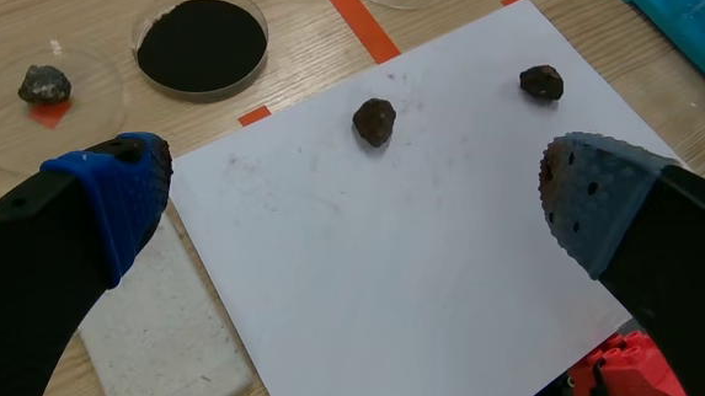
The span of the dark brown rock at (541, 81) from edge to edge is 1 inch.
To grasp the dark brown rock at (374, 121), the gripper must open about 1 inch.
